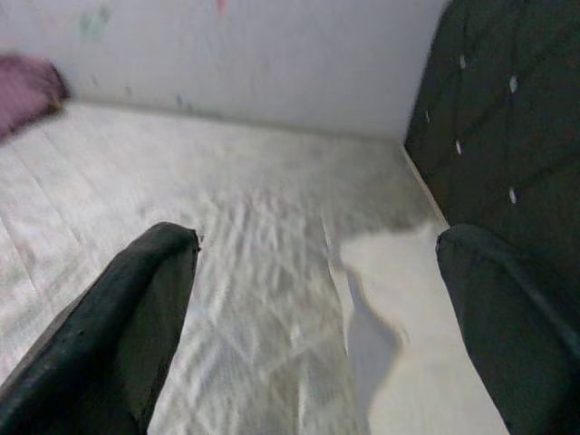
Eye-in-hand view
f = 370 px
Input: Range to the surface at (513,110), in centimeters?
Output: I'd say 69.8cm.
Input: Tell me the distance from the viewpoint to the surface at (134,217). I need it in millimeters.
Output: Its depth is about 784mm.
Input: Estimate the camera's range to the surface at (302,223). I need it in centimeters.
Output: Maybe 83.4cm.
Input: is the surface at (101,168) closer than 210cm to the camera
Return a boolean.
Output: True
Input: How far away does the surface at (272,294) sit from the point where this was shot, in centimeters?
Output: 64.5cm.
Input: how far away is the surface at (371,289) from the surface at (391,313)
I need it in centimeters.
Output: Straight line: 6.0cm.
